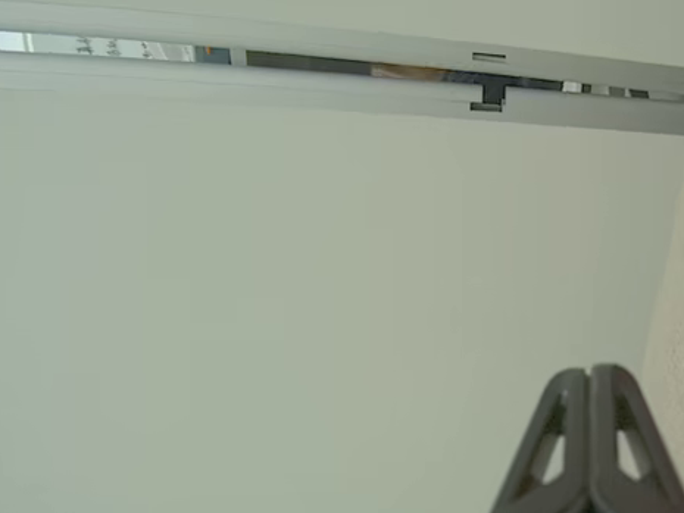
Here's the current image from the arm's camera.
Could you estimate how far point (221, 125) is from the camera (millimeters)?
890 mm.
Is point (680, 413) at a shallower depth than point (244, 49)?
Yes.
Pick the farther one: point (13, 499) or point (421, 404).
Point (13, 499).
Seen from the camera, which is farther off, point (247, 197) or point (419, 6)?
Point (247, 197).
